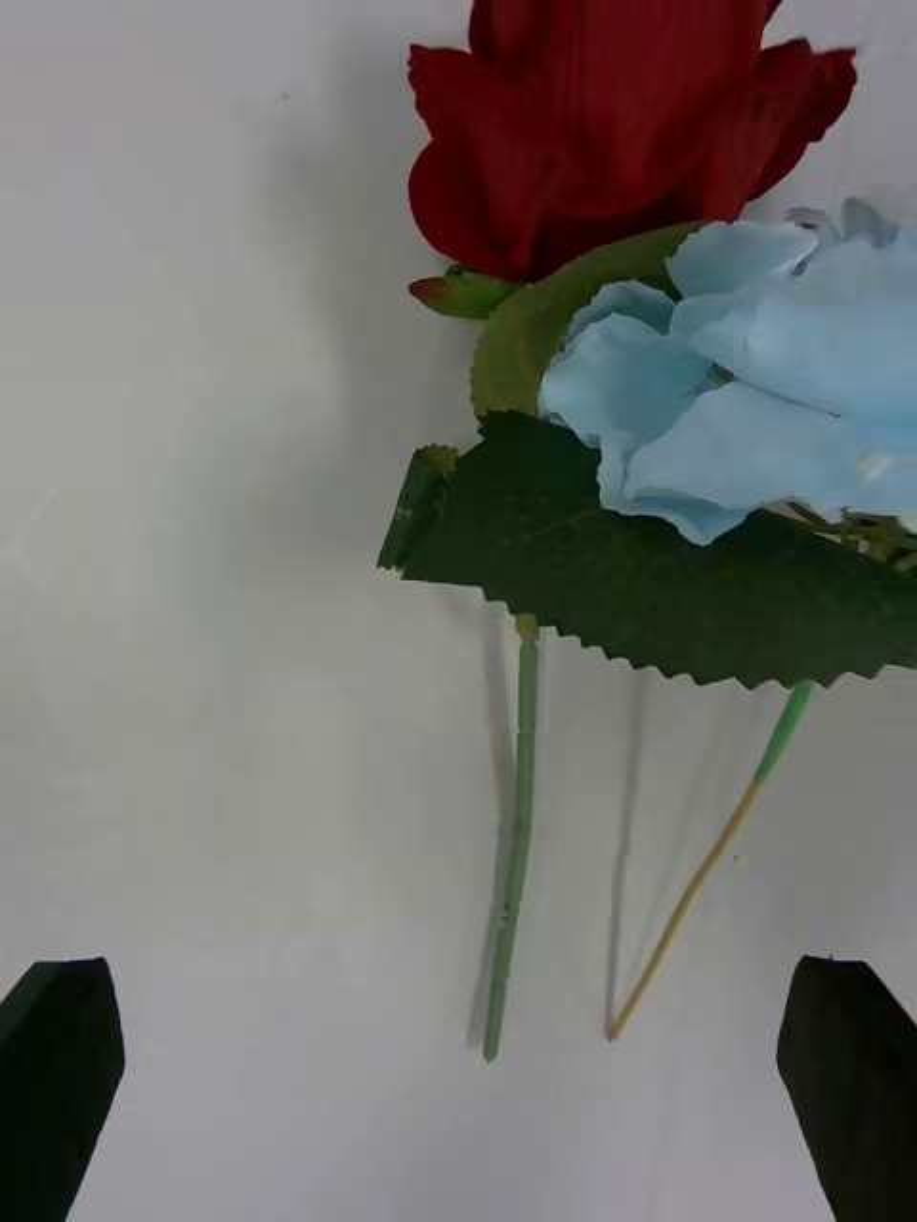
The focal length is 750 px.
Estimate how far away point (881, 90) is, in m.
0.197
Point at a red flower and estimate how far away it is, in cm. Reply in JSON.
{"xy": [612, 125], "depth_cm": 13.0}
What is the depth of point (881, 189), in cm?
20.5
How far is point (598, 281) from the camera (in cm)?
14.2
